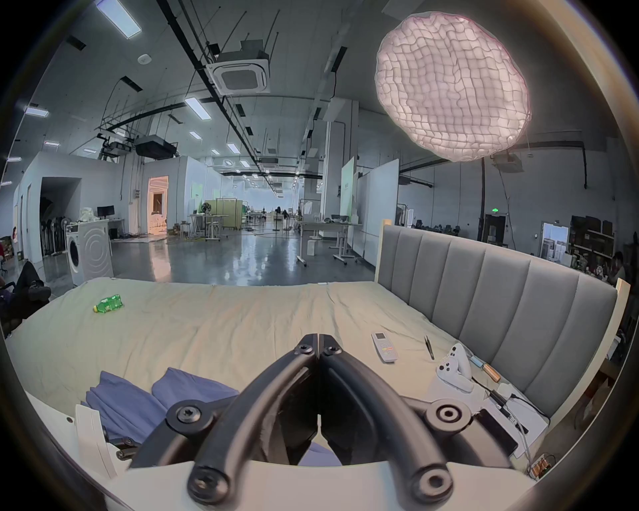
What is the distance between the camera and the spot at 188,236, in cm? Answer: 510.4 cm
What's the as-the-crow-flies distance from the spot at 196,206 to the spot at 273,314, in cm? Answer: 715.4 cm
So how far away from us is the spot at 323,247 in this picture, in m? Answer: 4.911 m
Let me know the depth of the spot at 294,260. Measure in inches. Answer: 138.0 in
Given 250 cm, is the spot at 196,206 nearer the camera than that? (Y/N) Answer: N
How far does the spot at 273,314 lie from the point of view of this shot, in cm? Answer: 69.8 cm
